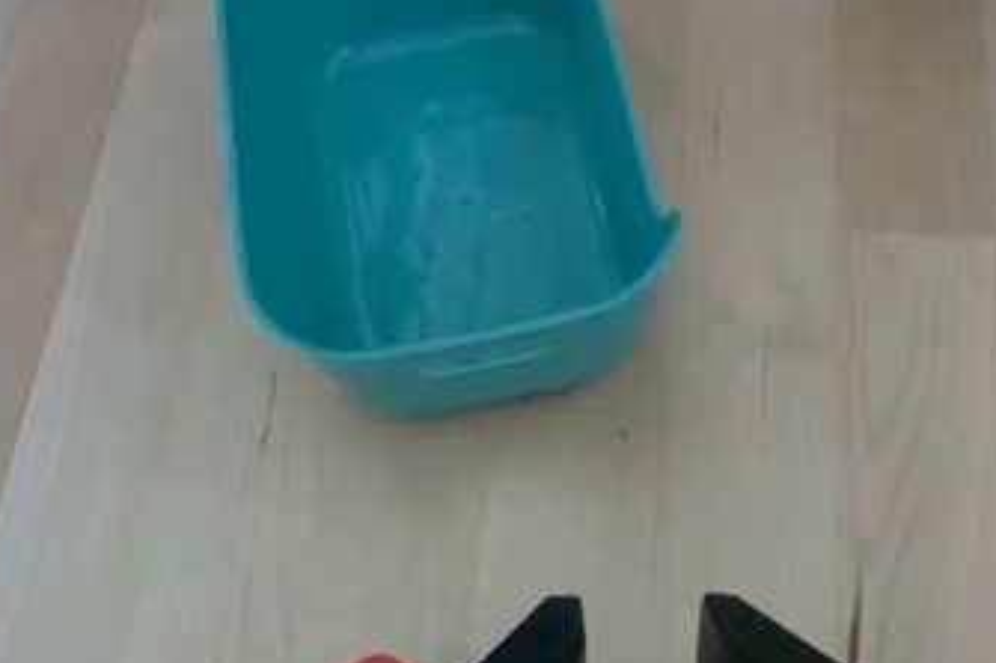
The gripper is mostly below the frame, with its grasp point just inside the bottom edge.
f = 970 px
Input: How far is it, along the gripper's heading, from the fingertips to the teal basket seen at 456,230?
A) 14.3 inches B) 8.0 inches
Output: B)
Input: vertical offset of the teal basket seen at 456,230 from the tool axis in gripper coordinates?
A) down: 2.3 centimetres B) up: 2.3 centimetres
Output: B)
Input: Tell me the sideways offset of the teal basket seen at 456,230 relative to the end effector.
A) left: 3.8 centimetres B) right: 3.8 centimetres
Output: A)
